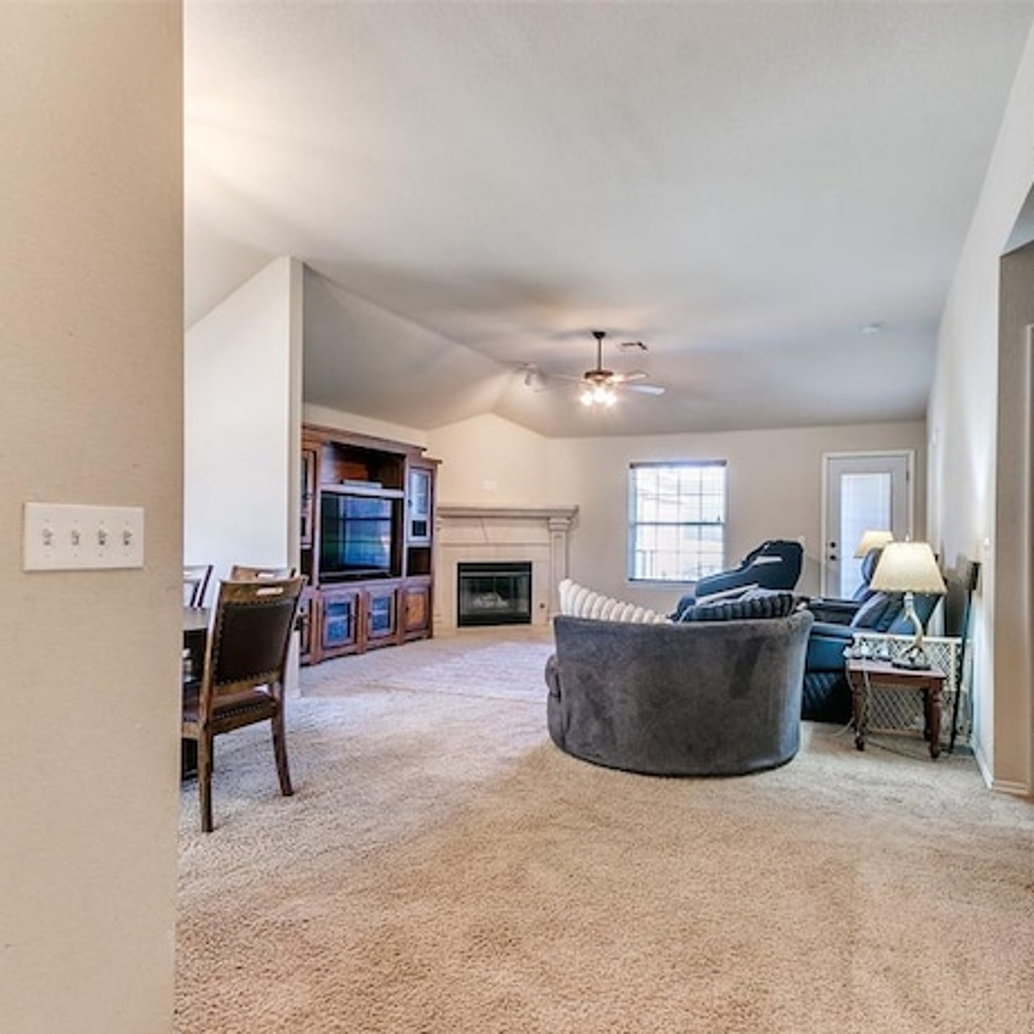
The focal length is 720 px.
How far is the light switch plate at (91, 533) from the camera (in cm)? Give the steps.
Edge pixels: (22, 537), (144, 537)
Real size ~ 21.0 cm
Apparent size = 144 - 22 = 122 px
Depth = focal length * real size / apparent size = 720 * 21.0 / 122 = 123.9 cm
